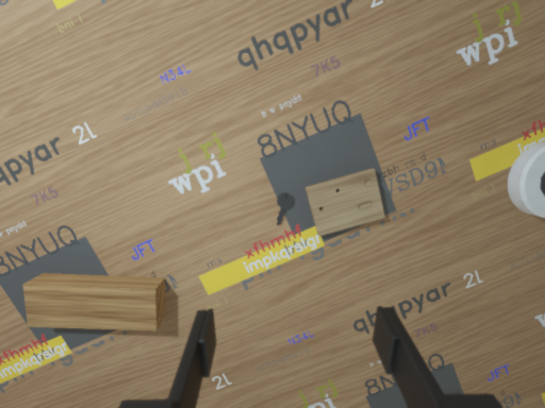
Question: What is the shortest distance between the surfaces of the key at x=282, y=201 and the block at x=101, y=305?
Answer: 0.155 m

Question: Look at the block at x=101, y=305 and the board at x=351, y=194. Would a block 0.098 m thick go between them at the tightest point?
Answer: yes

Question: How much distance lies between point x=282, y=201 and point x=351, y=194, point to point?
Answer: 0.081 m

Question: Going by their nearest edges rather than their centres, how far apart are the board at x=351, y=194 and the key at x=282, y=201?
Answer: 0.018 m

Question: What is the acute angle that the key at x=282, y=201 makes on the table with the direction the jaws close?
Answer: 63°

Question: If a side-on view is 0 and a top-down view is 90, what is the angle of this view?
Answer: 79°

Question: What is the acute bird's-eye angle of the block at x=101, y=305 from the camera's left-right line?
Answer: 3°

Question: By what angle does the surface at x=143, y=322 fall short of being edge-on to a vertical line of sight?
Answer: 90°

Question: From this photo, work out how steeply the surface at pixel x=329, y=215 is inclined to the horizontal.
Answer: 1°

